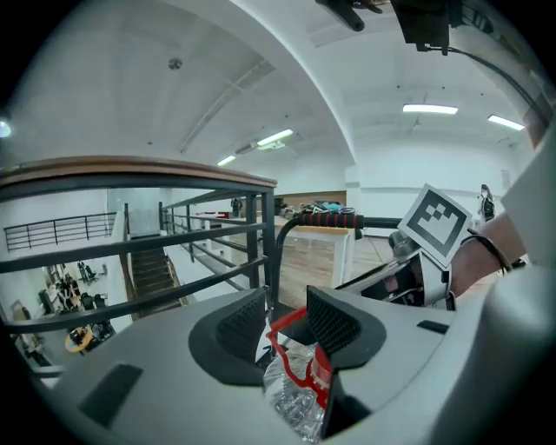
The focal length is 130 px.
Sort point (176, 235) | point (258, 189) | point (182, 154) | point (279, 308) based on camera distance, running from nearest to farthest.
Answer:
point (176, 235) < point (279, 308) < point (258, 189) < point (182, 154)

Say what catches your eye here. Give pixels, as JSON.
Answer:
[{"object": "red handle", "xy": [287, 357]}]

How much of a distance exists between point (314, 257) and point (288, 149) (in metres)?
3.699

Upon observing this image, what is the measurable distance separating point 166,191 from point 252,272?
6784mm

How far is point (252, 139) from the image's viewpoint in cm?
426.9

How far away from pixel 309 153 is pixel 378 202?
110.64 inches

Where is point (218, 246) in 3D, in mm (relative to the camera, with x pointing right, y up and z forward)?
(-1347, -473, 2567)

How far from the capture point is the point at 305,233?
771 mm

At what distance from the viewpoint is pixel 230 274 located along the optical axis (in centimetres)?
50.8

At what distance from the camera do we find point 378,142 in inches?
117.15

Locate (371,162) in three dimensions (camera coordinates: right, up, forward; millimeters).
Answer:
(2567, 1799, 3213)

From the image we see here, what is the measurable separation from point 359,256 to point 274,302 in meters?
2.284

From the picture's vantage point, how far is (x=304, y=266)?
194.7cm

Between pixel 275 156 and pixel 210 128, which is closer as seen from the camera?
pixel 210 128

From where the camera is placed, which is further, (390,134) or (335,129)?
(390,134)

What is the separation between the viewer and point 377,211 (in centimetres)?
336.4

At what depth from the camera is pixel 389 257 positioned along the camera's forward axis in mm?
2000

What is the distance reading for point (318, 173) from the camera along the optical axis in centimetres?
427.7
